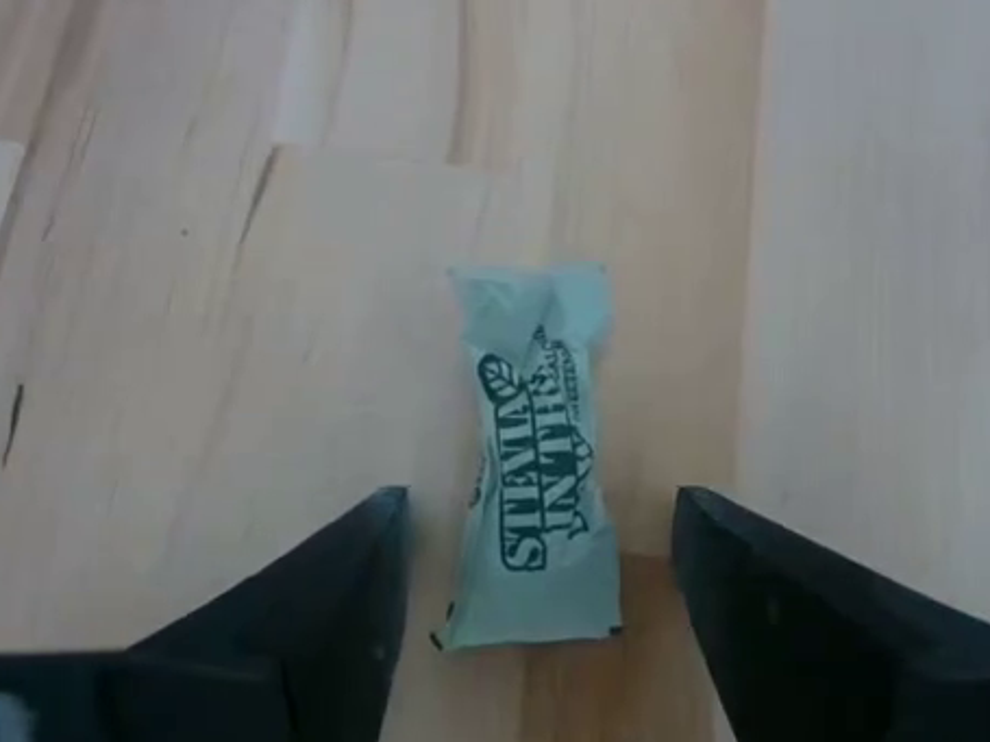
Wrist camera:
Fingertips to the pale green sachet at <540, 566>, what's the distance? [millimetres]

~15 mm

